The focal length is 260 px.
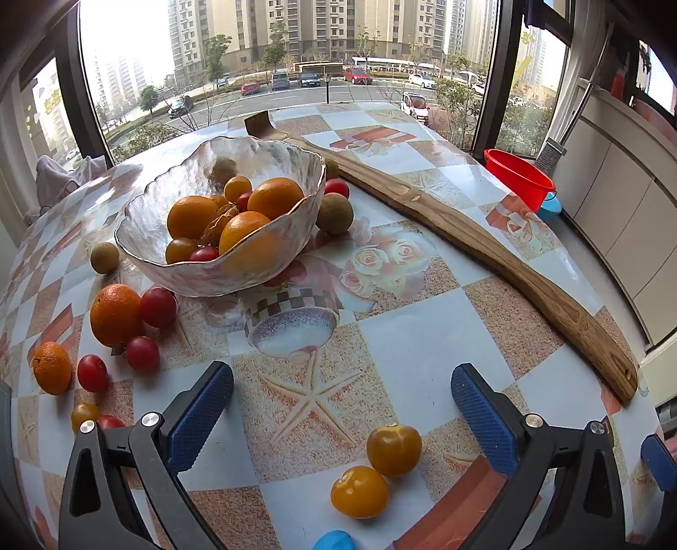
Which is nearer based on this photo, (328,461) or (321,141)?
(328,461)

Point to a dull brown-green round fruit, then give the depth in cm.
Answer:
(334, 212), 15.4 cm

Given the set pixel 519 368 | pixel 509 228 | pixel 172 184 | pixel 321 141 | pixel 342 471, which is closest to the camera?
pixel 342 471

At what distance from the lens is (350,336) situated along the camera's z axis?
0.126 meters

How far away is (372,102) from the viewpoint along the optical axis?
356 millimetres

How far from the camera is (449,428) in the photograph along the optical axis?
98 mm

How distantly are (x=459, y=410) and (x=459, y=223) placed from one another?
0.120 m

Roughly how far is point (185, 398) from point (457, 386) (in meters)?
0.112

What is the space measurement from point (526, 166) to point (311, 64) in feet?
5.804

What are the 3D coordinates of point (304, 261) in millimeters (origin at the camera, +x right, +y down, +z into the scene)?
(-22, -17, 156)

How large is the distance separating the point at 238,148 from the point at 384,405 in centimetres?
19.6

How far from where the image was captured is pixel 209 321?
131 mm

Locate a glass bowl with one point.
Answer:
[177, 211]

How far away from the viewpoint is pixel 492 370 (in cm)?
11.3

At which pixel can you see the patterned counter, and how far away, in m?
(423, 338), 0.125 m

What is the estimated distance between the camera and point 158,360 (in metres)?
0.109

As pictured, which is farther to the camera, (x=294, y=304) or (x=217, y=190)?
(x=217, y=190)

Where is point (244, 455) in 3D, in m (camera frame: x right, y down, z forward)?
(-0.042, 0.072, 0.091)

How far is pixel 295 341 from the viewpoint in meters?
0.125

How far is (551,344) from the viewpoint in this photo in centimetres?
11.8

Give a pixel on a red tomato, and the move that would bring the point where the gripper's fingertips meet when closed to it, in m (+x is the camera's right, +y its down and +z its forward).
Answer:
(337, 187), offset (-0.002, -0.106, 0.043)
